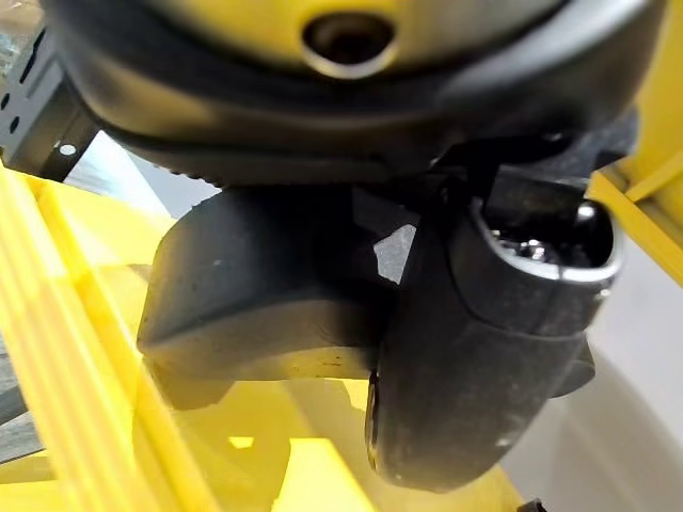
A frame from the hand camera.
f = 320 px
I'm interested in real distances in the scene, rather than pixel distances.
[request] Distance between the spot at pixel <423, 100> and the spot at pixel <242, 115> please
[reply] approx. 2.8 centimetres
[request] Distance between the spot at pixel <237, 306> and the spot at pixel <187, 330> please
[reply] approx. 2.0 centimetres
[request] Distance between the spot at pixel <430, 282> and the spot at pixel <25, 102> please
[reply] approx. 24.1 centimetres
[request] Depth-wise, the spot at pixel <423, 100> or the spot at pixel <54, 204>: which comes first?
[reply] the spot at pixel <423, 100>
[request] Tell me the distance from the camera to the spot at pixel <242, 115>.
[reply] approx. 5.0 centimetres
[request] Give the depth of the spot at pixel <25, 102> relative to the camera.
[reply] approx. 17.2 centimetres
